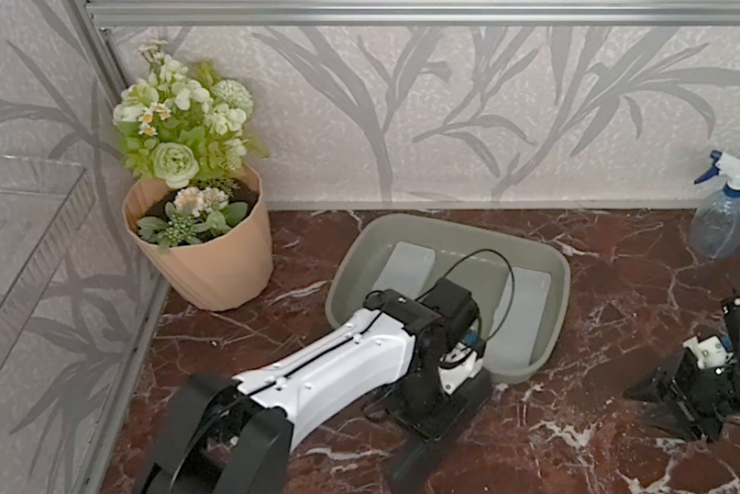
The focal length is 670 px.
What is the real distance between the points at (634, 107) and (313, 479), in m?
0.761
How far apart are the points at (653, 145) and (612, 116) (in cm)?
10.5
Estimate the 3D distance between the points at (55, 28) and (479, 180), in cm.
68.5
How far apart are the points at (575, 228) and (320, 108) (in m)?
0.487
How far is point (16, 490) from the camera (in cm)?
85.2
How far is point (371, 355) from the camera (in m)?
0.601
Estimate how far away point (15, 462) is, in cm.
84.6
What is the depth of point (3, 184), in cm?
80.7
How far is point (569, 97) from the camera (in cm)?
111.0
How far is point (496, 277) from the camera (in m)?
1.139
